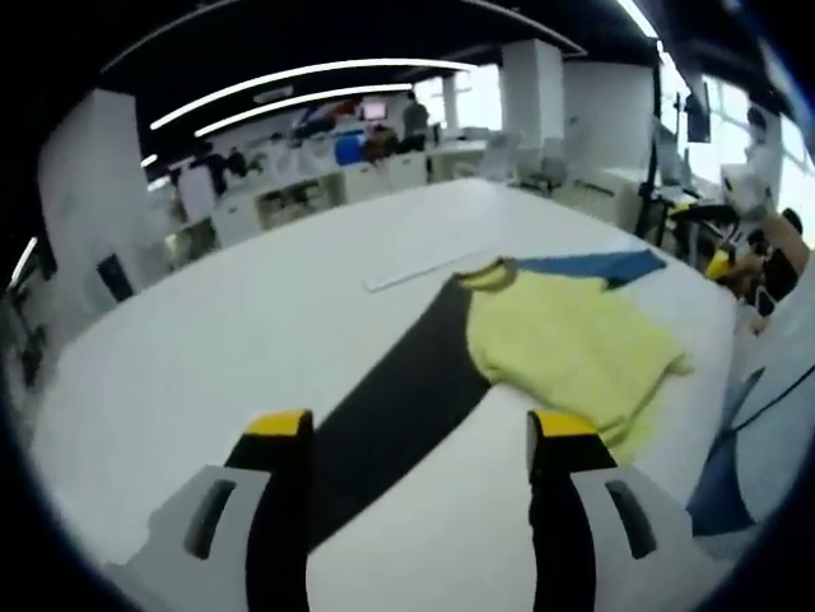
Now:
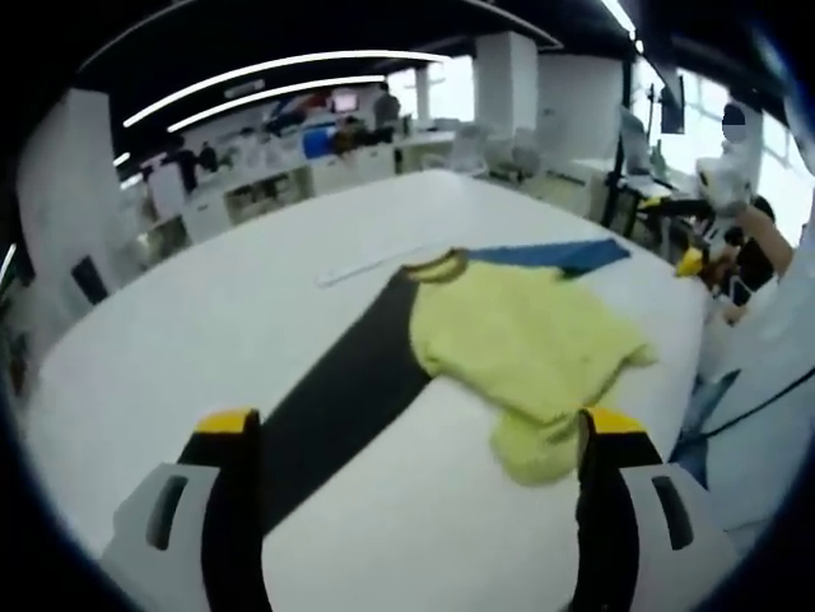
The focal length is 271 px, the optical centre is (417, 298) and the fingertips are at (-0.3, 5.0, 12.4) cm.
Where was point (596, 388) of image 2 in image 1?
[642, 395]
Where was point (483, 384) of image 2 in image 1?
[541, 391]
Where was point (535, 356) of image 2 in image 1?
[588, 364]
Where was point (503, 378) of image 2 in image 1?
[560, 385]
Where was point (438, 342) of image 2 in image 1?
[495, 349]
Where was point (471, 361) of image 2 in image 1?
[529, 369]
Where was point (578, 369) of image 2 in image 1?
[627, 377]
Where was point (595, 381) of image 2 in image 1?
[642, 389]
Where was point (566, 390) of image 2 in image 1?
[619, 397]
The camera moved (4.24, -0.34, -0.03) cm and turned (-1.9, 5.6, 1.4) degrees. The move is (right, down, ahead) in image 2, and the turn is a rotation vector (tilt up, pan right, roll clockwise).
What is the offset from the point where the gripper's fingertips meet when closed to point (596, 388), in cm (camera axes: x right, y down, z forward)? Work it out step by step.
Match in image 1: (642, 395)
Lens distortion: too large to triangulate
Depth by eye ~ 25.7 cm
Right of the camera ~ 21.2 cm
Down from the camera ~ 10.6 cm
From the fingertips = (right, down, depth) - fingertips = (21.2, 10.6, 25.7) - (-0.3, 5.0, 12.4) = (21.5, 5.6, 13.3) cm
If I closed now, would that point be between the fingertips? no
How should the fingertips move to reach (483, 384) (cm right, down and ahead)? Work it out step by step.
Match in image 1: (541, 391)
Lens distortion: too large to triangulate
Depth by eye ~ 28.6 cm
Right of the camera ~ 7.4 cm
Down from the camera ~ 9.5 cm
From the fingertips = (right, down, depth) - fingertips = (7.4, 9.5, 28.6) - (-0.3, 5.0, 12.4) = (7.7, 4.5, 16.2) cm
If I closed now, would that point be between the fingertips? no
